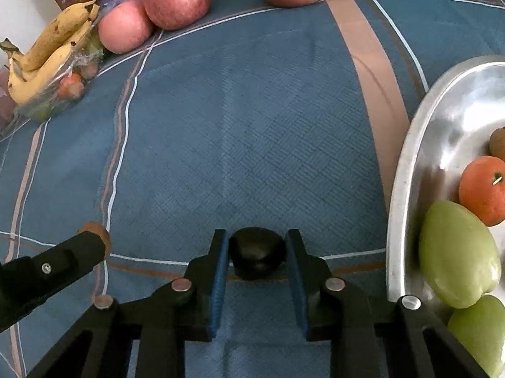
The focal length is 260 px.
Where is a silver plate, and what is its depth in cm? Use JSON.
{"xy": [463, 85], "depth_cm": 10.3}
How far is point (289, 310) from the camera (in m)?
0.116
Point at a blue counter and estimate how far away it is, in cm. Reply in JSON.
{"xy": [255, 135], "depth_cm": 16.0}
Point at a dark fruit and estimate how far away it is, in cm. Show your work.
Location: (256, 254)
Opposite edges: (256, 226), (258, 279)
Size in the image = sqrt((258 - 256)^2 + (279 - 226)^2) = 53 px
Actual size: about 2.6 cm
Depth = focal length * actual size / size in the image = 260 * 2.6 / 53 = 12.8 cm
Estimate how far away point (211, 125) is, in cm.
17.4
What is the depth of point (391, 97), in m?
0.137
